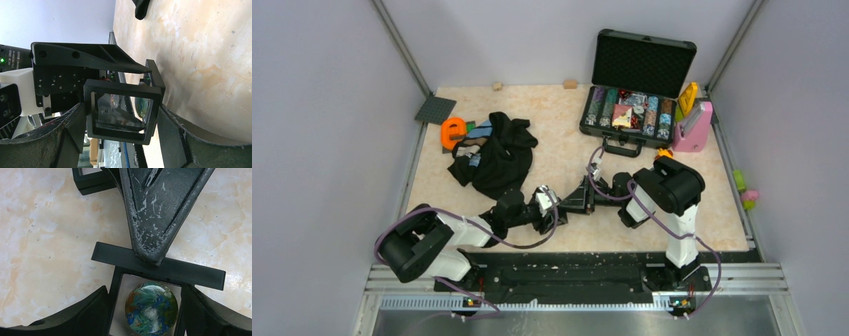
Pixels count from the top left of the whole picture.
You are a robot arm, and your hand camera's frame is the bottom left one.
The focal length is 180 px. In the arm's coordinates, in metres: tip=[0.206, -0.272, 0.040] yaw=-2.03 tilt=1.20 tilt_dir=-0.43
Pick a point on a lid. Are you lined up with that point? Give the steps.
Lid: at (193, 275)
Going straight down, the gripper lands at: (146, 289)
Error right in the image ~ 0.027 m
Error up in the image ~ -0.005 m (as if seen from straight overhead; perspective puts the point's pixel above the landing spot)
Image right, in the arm's axes = (cos(yaw), sin(yaw)) = (cos(-2.03), sin(-2.03)) = (-0.443, -0.896)
Image up, in the arm's axes = (-sin(yaw), cos(yaw)) = (0.896, -0.443)
Move = error right * image right + error up * image up = 0.027 * (-0.443, -0.896) + (-0.005) * (0.896, -0.443) = (-0.016, -0.022) m
New position = tip + move = (0.206, -0.272) + (-0.016, -0.022) = (0.190, -0.294) m
Distance to move = sqrt((-0.016)**2 + (-0.022)**2) = 0.027 m
Lined up (within 0.02 m)? 0.027 >= 0.02, so no
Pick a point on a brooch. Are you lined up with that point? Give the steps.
Brooch: at (152, 309)
Going straight down, the gripper lands at: (146, 289)
Error right in the image ~ 0.004 m
Error up in the image ~ -0.018 m
Image right, in the arm's axes = (cos(yaw), sin(yaw)) = (cos(-2.03), sin(-2.03)) = (-0.443, -0.896)
Image up, in the arm's axes = (-sin(yaw), cos(yaw)) = (0.896, -0.443)
Move = error right * image right + error up * image up = 0.004 * (-0.443, -0.896) + (-0.018) * (0.896, -0.443) = (-0.018, 0.004) m
New position = tip + move = (0.206, -0.272) + (-0.018, 0.004) = (0.188, -0.268) m
Distance to move = sqrt((-0.018)**2 + 0.004**2) = 0.018 m
Lined up (within 0.02 m)? 0.018 < 0.02, so yes
